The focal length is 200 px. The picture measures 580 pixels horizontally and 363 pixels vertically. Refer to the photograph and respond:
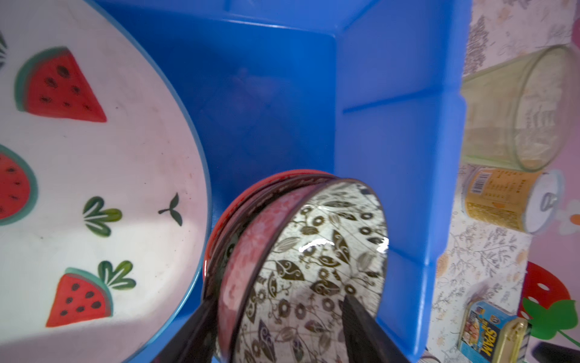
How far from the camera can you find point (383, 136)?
0.467 feet

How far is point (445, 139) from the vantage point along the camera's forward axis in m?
0.111

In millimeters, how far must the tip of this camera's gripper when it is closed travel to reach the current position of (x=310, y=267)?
47

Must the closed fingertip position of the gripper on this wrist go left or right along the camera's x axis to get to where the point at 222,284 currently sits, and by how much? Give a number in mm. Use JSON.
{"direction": "left", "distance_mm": 24}

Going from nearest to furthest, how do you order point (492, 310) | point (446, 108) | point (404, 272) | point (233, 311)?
point (233, 311) → point (446, 108) → point (404, 272) → point (492, 310)

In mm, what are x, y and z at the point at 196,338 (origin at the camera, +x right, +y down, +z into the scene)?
(-29, 47, 69)

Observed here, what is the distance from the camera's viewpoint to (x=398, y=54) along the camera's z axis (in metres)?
0.124

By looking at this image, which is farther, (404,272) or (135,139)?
(404,272)

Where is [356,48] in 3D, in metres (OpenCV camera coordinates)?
(0.057, -0.101, 0.155)

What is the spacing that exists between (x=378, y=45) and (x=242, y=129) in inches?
4.36

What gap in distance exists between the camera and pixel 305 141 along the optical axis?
0.598ft

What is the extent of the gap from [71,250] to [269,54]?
0.176 metres

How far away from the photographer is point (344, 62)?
0.555 feet

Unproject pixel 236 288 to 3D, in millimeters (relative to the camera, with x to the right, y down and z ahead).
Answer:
(-17, 34, 75)

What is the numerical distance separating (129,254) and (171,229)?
0.090ft

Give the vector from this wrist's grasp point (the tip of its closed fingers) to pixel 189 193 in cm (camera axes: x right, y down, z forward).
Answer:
(-5.5, -4.9, 2.8)

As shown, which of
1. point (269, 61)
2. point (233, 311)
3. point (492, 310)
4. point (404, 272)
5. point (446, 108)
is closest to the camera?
point (233, 311)

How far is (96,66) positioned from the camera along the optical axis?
100 mm

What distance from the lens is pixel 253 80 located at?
15.9 centimetres

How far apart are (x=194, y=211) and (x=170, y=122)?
0.049 m

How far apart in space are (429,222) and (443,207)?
0.038ft

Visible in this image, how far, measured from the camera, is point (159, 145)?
0.114m

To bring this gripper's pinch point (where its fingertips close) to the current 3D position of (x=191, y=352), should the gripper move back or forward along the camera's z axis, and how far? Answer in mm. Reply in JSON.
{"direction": "back", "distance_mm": 29}

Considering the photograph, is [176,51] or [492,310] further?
[492,310]

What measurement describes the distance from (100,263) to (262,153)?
0.125 metres

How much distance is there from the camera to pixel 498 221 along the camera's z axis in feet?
0.837

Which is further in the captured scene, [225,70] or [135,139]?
[225,70]
